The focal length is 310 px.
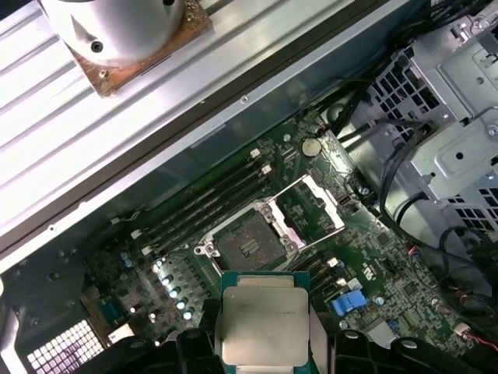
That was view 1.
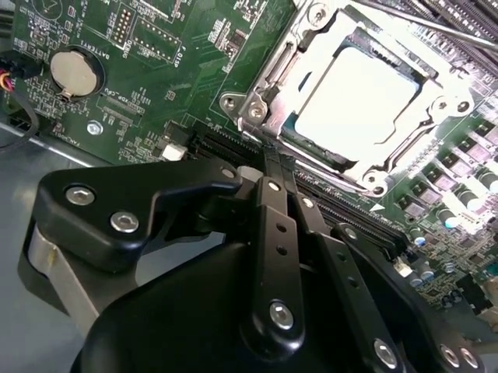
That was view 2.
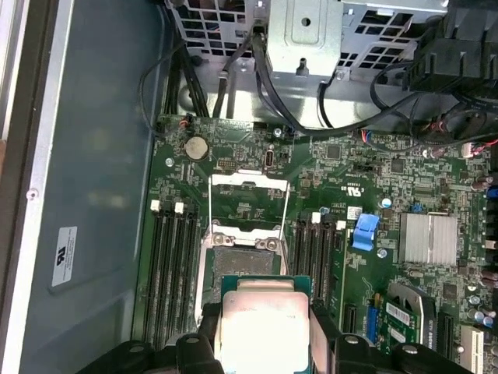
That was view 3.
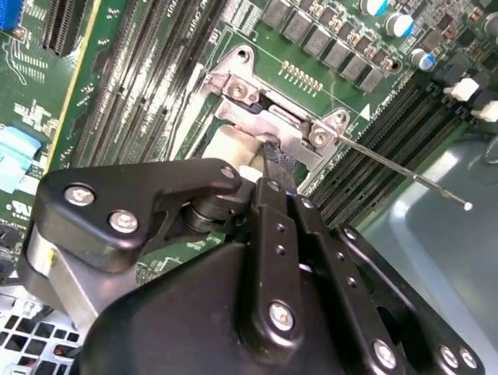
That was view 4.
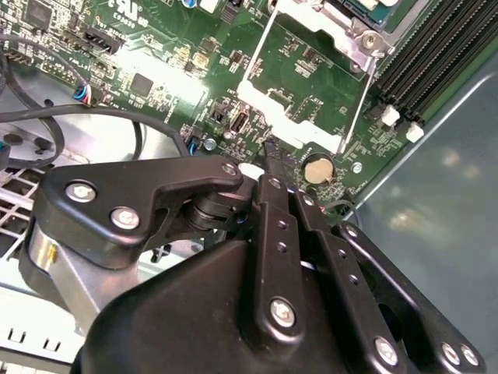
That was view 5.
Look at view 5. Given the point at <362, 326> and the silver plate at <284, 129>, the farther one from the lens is the silver plate at <284, 129>.
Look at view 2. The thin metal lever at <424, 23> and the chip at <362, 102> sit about 3.8 cm from each other.
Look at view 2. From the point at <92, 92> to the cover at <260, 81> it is 7.7 cm.
